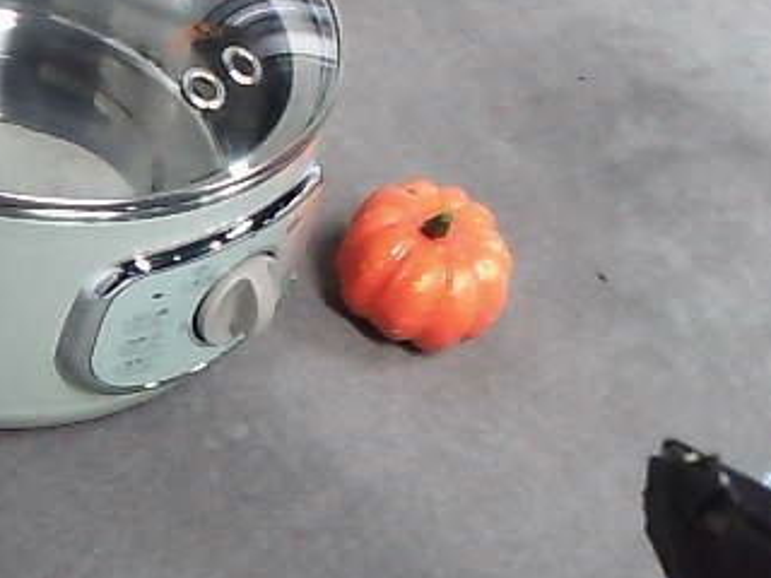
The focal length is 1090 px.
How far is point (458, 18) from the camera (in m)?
0.733
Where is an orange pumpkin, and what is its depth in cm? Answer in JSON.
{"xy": [425, 261], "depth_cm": 49.0}
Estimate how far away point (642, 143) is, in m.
0.697
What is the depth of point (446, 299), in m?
0.491
